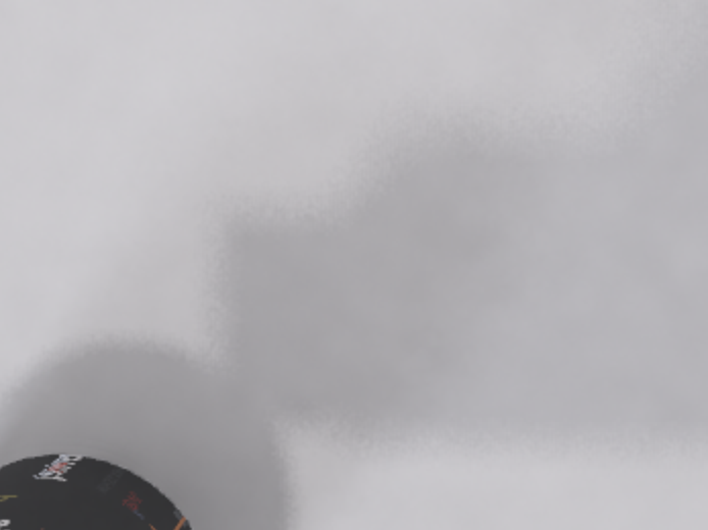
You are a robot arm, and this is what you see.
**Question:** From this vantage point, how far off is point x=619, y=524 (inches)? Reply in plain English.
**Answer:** In this image, the depth of point x=619, y=524 is roughly 9in.

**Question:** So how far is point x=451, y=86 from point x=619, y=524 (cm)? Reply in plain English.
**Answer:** The segment joining point x=451, y=86 and point x=619, y=524 has a length of 12cm.

